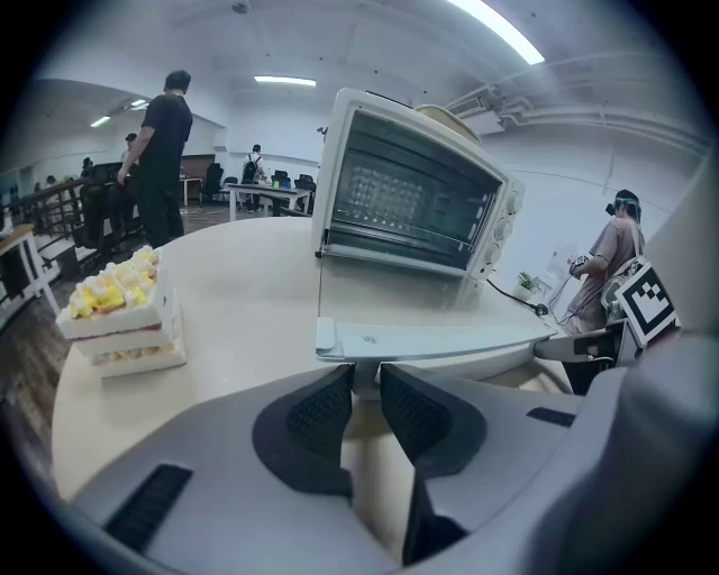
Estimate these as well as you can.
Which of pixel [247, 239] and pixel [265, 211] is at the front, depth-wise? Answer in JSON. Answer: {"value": "pixel [247, 239]"}
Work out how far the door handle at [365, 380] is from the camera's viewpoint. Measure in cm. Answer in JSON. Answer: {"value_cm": 10.6}
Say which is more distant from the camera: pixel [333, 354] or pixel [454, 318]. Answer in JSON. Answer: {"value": "pixel [454, 318]"}
